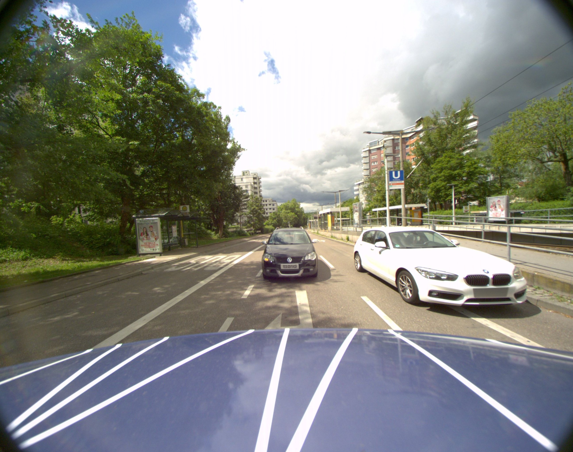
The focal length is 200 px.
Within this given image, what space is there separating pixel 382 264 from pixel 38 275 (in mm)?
12131

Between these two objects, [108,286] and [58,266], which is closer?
[108,286]

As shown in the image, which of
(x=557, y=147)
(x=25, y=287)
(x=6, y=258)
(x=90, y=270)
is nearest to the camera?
(x=25, y=287)

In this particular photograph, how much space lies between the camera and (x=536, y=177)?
30.0 m

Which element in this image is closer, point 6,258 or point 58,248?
point 6,258

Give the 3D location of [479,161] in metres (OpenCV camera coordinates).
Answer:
(37.15, -12.93, 38.91)

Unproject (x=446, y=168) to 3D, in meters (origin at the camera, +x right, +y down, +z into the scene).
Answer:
(33.41, -12.42, 42.20)

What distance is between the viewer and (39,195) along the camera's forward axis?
732 inches

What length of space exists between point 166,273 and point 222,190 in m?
24.0

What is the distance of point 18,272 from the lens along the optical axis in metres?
8.65

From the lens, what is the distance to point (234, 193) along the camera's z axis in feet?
105

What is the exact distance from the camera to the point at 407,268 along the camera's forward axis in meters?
3.76

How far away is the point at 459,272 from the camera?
331 centimetres

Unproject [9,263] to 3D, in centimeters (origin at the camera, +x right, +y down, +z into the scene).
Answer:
(-1248, 159, 903)

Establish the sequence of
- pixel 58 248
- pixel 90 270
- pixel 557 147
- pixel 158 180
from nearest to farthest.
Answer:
pixel 90 270, pixel 58 248, pixel 158 180, pixel 557 147

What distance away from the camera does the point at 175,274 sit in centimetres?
771

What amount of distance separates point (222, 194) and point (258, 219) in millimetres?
16820

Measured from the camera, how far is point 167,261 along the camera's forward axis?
10.1 metres

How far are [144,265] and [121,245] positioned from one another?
797 centimetres

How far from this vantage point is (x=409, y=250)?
552 cm

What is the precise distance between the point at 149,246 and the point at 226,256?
13.9ft

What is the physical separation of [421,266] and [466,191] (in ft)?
161

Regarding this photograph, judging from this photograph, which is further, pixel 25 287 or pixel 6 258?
pixel 6 258
